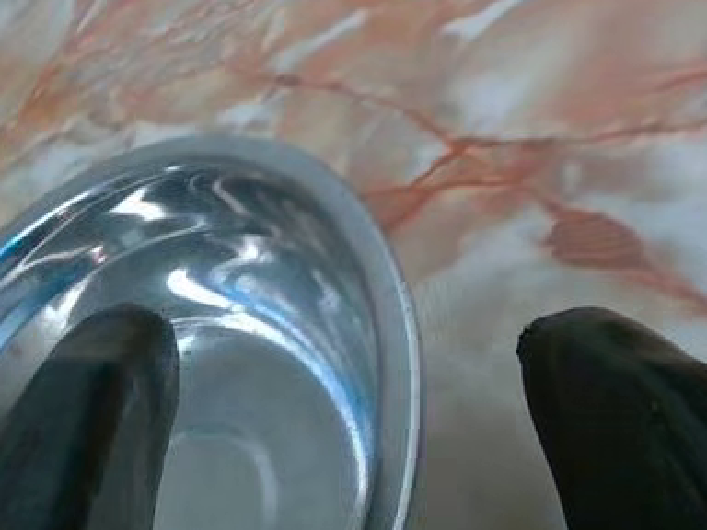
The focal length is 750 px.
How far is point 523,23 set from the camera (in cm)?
20.3

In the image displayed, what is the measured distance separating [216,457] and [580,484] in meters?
0.097

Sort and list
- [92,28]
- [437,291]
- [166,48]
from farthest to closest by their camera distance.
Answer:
[92,28] > [166,48] > [437,291]

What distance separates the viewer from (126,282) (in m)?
0.175

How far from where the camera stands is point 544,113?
0.181m

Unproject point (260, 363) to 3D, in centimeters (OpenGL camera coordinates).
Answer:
(-2.2, -2.3, -17.1)

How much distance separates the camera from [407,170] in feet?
0.626

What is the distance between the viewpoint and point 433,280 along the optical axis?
16.6cm

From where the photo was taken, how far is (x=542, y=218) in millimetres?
164

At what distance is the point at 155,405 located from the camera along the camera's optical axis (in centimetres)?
8.5

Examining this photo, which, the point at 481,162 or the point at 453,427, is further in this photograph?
the point at 481,162

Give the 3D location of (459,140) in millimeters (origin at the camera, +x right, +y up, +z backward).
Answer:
(26, 30, -189)

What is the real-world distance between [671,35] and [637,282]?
66 mm

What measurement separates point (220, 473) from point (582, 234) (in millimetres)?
93

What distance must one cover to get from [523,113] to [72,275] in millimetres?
116

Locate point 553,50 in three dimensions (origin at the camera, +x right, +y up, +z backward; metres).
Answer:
(0.049, 0.053, -0.192)

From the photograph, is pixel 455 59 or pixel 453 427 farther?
pixel 455 59

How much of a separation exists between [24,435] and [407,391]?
0.179 feet

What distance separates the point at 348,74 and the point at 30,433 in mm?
180

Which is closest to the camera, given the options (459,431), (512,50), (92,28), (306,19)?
(459,431)

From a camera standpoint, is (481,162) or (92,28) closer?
(481,162)

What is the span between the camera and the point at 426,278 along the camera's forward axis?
0.548ft

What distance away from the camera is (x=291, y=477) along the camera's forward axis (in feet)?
0.496
